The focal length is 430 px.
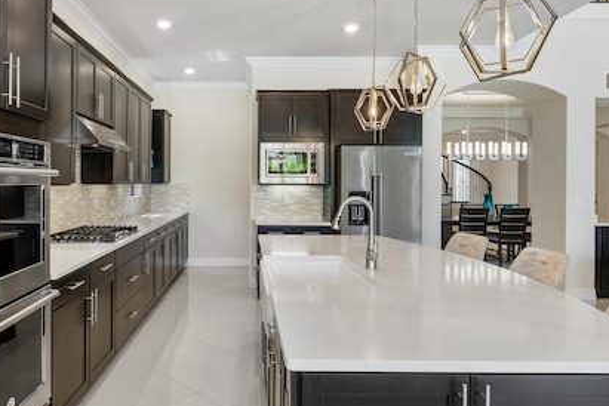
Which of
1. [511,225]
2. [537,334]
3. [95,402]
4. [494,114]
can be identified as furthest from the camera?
[494,114]

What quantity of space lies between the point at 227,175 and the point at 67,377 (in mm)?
4526

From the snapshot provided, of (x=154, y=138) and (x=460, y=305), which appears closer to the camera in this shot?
(x=460, y=305)

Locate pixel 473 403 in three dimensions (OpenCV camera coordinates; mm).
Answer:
(429, 521, 1209)

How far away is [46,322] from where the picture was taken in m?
1.88

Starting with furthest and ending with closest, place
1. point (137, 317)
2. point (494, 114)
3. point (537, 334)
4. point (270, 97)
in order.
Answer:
1. point (494, 114)
2. point (270, 97)
3. point (137, 317)
4. point (537, 334)

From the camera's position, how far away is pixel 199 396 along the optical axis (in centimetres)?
268

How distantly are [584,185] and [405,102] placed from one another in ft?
11.9

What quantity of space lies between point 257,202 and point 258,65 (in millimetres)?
1736

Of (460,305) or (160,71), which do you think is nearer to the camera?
(460,305)

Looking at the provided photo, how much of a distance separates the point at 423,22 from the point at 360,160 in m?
1.50

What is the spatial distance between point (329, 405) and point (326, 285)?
819 millimetres

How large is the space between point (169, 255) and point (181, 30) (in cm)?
255

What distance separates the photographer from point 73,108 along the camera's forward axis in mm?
2792

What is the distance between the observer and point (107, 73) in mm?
3539

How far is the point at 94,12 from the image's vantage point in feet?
11.8

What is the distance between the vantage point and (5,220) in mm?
1551

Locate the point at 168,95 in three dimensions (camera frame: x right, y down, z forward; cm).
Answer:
(-212, -167, 633)

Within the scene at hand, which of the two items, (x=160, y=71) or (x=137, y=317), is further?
(x=160, y=71)

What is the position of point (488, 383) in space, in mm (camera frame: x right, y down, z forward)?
(467, 467, 1212)

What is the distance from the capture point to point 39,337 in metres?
1.83

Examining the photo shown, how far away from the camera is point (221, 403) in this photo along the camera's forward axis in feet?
8.57

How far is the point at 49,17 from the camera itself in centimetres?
193
